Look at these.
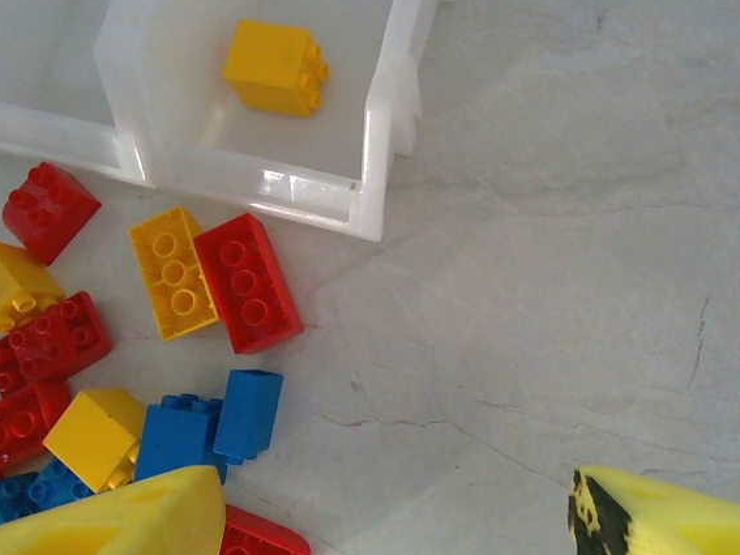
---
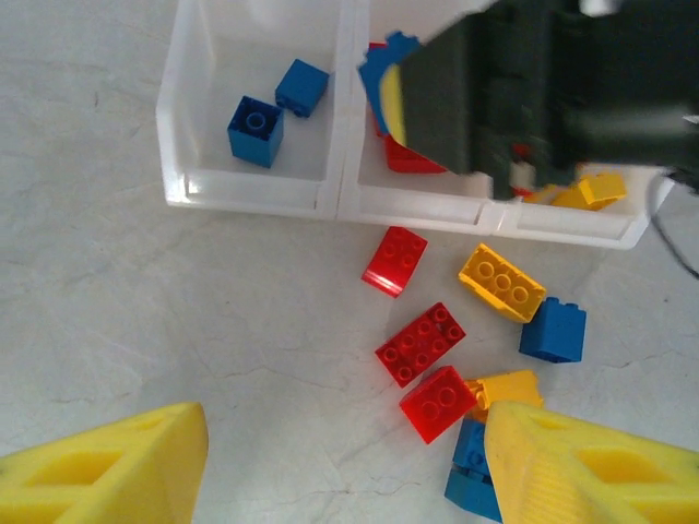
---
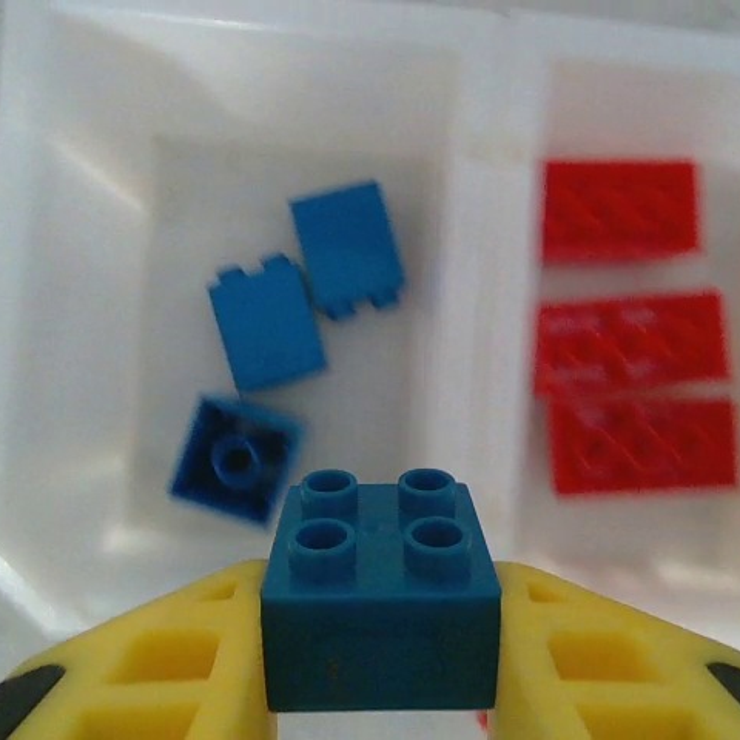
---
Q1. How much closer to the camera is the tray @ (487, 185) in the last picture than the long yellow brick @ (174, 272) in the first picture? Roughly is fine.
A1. 12 cm

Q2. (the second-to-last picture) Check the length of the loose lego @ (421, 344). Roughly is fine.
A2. About 6 cm

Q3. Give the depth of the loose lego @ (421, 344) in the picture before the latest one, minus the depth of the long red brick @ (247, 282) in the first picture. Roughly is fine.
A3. 5 cm

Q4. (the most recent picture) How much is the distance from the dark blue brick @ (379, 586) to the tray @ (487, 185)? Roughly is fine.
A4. About 10 cm

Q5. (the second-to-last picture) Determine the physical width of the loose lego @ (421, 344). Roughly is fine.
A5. About 3 cm

